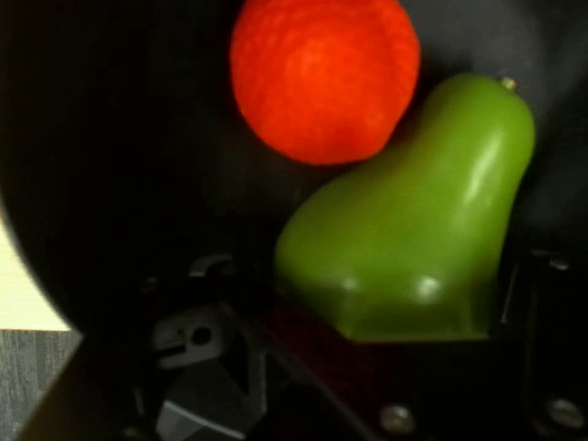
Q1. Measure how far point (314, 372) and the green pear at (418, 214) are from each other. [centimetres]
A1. Approximately 6.0cm

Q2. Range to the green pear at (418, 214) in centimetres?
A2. Approximately 12.0cm

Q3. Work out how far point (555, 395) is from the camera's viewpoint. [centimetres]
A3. Approximately 7.2cm

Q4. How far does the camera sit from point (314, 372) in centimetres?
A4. Approximately 7.7cm

